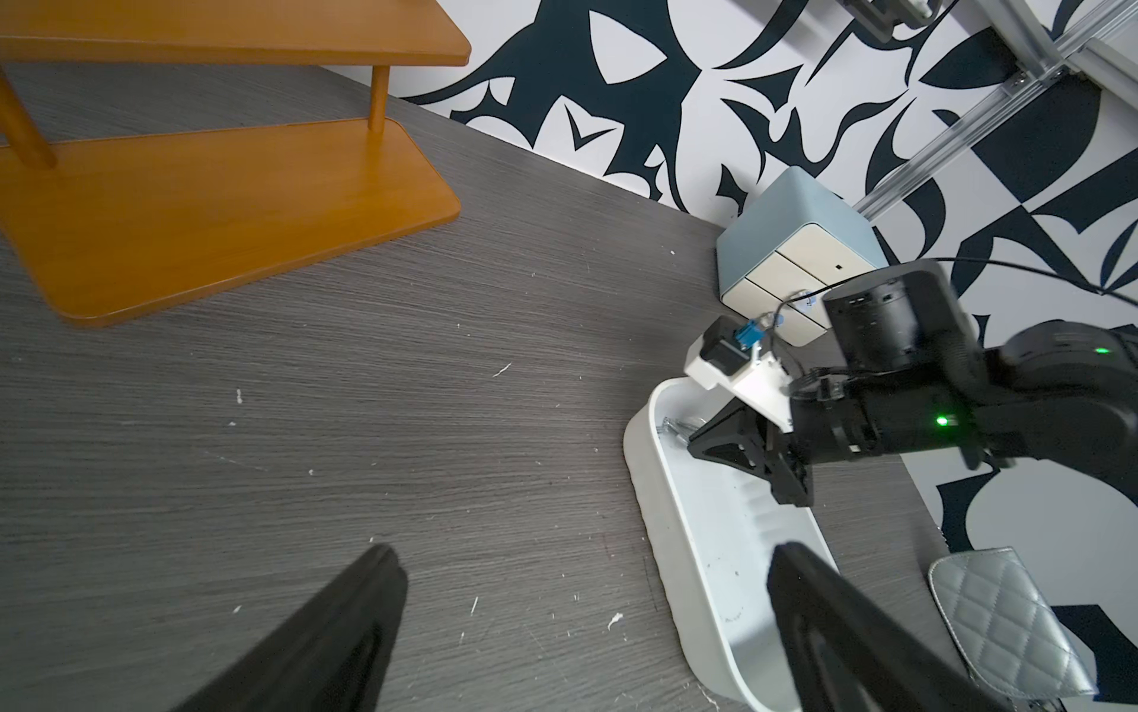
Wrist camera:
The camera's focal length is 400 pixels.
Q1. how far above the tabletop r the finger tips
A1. 22.2cm.

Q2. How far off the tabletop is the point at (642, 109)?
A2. 9.9cm.

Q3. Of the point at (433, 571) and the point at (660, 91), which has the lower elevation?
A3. The point at (433, 571).

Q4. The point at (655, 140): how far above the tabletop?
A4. 7.0cm.

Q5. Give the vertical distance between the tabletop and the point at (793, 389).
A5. 15.0cm.

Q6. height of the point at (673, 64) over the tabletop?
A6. 16.2cm.

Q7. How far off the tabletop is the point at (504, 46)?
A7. 9.8cm.

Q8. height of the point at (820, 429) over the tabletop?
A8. 15.5cm.

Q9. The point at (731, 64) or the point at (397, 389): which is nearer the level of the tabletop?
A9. The point at (397, 389).

